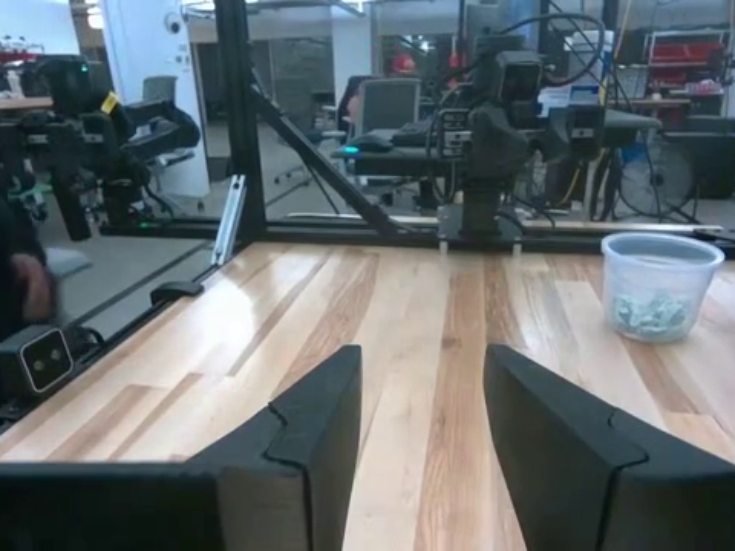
Is the surface at <109, 375> less than 200mm out from the lens? No.
Farther one, the surface at <362, 34> or the surface at <253, 193>? the surface at <362, 34>
Judging by depth only, is the surface at <721, 198> nearer to the viewer than the surface at <417, 410>? No.
